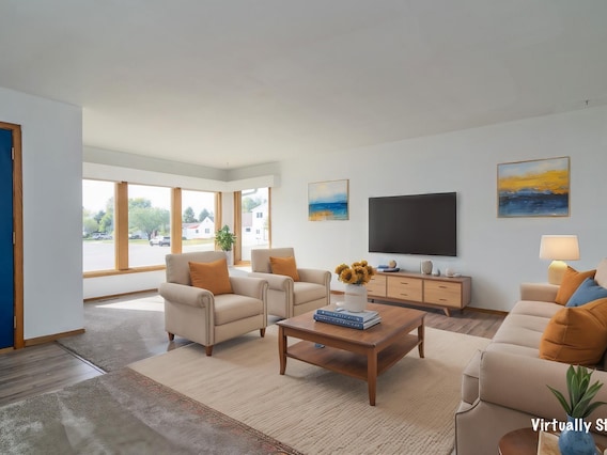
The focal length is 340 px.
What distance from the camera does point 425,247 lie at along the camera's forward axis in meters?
5.15

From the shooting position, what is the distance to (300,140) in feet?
17.9

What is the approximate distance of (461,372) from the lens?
281 centimetres

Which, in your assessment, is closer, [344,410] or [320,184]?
[344,410]

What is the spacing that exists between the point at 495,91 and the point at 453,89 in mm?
458

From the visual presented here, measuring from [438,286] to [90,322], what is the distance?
15.4ft

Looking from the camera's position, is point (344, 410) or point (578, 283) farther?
point (578, 283)

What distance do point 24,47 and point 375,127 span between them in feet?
12.3

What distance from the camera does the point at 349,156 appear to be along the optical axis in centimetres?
604

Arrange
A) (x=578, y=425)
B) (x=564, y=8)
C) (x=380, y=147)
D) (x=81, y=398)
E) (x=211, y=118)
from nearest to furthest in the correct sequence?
(x=578, y=425) → (x=564, y=8) → (x=81, y=398) → (x=211, y=118) → (x=380, y=147)

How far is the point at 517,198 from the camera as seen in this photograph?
172 inches

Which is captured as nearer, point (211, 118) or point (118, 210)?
point (211, 118)

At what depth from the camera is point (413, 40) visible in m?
2.51

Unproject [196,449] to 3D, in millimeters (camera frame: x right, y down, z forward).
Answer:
(-602, 1248, 1940)

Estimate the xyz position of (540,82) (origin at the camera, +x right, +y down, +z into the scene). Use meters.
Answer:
(2.30, -1.41, 3.21)

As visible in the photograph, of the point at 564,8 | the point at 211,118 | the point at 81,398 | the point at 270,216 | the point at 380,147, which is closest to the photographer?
the point at 564,8

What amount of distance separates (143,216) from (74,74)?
396cm

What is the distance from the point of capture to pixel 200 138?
532 centimetres

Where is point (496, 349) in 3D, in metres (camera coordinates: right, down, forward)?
(1.19, 0.75, 2.05)

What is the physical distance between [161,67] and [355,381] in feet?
10.2

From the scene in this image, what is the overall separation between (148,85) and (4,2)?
1238 millimetres

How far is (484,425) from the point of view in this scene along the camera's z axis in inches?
60.6

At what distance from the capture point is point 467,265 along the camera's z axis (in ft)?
15.7
